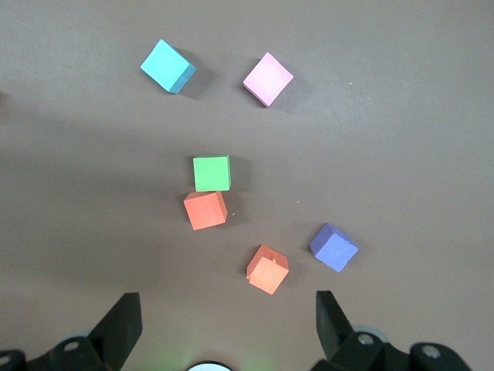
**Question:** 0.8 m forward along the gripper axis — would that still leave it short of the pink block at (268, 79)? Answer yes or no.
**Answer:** no

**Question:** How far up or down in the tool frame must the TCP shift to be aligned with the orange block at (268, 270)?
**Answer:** 0.143 m down

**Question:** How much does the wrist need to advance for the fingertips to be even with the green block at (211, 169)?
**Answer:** 0.369 m

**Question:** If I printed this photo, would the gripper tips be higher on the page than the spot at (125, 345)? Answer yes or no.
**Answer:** yes

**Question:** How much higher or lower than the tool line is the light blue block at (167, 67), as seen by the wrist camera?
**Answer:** 0.216 m up

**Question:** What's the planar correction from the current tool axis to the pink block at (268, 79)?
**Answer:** 0.046 m right; 0.196 m up

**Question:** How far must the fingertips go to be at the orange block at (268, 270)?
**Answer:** 0.415 m

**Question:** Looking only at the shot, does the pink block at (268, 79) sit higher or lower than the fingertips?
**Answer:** higher

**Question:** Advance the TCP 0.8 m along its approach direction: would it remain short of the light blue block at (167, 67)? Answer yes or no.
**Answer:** no

